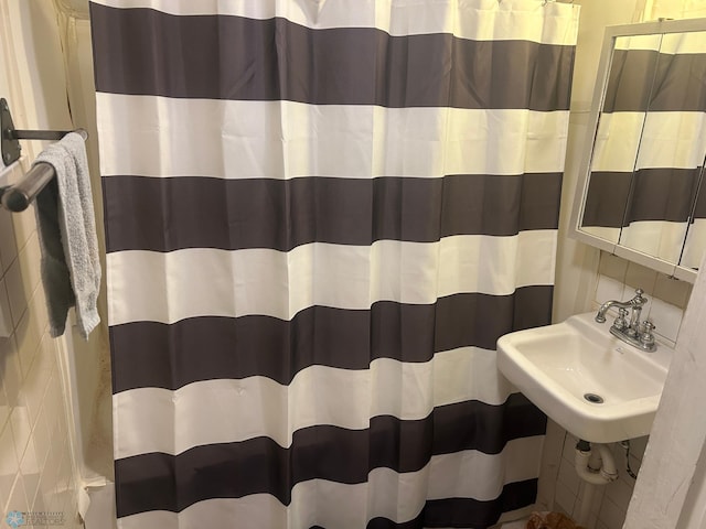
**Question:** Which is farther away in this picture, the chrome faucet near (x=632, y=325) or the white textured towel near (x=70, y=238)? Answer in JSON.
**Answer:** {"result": "chrome faucet"}

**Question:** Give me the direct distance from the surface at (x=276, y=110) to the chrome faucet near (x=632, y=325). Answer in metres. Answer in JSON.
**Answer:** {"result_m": 1.03}

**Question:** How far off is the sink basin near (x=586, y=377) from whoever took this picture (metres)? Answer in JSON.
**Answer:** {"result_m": 1.82}

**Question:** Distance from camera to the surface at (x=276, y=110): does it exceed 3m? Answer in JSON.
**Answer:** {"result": false}

